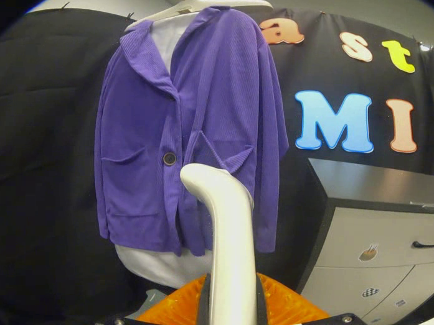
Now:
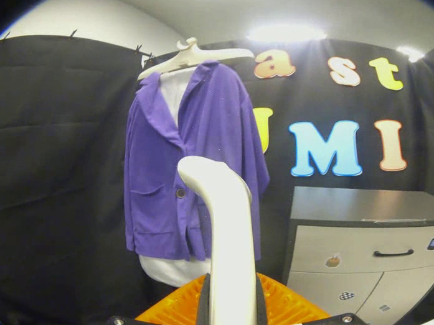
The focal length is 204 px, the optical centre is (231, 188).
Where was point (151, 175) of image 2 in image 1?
[129, 135]
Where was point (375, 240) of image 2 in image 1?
[415, 227]
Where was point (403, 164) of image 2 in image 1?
[413, 147]
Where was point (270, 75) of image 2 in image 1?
[276, 41]
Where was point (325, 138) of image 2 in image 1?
[335, 110]
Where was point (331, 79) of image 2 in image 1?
[343, 52]
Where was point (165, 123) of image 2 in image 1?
[154, 67]
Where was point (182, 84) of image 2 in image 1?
[180, 28]
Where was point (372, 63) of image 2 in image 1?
[384, 43]
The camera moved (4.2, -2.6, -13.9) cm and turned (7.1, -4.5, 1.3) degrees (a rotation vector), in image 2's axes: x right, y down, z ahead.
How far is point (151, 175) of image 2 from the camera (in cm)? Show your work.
In image 1: (129, 135)
Lens distortion: too large to triangulate
Estimated depth ≈ 50.6 cm
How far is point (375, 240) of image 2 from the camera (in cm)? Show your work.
In image 1: (415, 227)
Lens distortion: too large to triangulate
Estimated depth ≈ 34.3 cm
